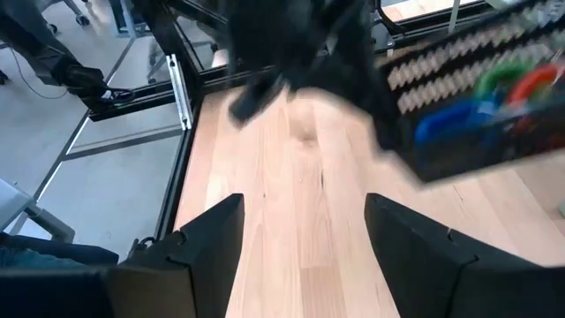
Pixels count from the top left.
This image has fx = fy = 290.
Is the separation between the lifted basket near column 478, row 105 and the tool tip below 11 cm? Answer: Nope
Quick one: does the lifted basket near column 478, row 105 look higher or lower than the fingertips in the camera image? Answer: Higher
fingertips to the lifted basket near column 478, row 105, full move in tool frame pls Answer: Right by 12.5 cm, up by 2.0 cm, forward by 10.1 cm
